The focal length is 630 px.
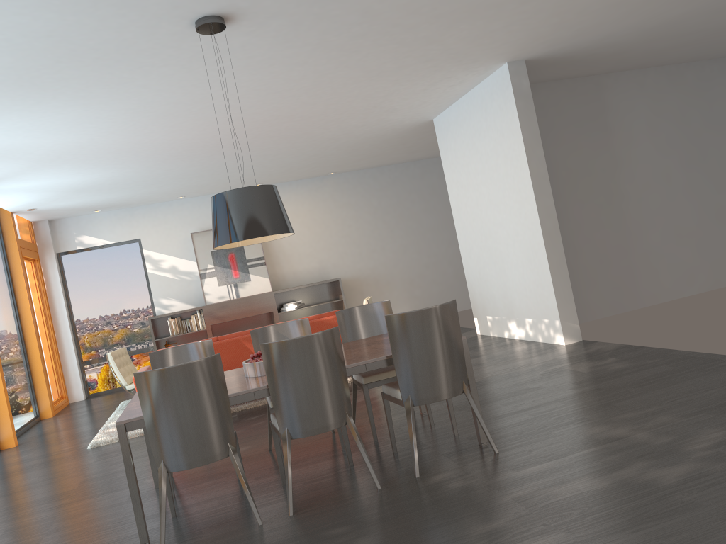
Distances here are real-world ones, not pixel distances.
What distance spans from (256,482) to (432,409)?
164cm

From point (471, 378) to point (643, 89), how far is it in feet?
20.6

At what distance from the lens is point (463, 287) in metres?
12.7

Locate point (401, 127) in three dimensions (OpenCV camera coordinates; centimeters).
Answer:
(56, -202, 910)

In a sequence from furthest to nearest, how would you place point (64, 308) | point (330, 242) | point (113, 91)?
point (330, 242) > point (64, 308) > point (113, 91)

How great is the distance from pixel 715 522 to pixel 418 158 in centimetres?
1034

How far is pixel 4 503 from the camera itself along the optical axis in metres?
5.02

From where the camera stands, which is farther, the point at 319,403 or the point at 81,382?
the point at 81,382

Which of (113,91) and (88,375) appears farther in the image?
(88,375)

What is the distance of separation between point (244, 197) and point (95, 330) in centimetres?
815

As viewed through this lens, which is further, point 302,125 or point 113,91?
point 302,125

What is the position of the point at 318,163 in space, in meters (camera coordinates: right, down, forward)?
(-0.75, -1.75, 10.64)

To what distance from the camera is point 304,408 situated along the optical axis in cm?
360

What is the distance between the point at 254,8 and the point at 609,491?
3.63 m

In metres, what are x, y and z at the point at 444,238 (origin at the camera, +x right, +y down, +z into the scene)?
(1.65, -0.57, 12.70)

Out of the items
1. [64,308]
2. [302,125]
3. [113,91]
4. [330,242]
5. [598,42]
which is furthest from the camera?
[330,242]

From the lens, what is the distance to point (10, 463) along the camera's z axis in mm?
6581

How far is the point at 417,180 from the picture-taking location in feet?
41.4

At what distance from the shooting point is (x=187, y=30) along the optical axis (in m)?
4.39

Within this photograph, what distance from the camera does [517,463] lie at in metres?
3.59

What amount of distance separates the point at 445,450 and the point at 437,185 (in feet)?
30.0

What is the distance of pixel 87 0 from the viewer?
12.1ft

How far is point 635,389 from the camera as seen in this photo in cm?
460
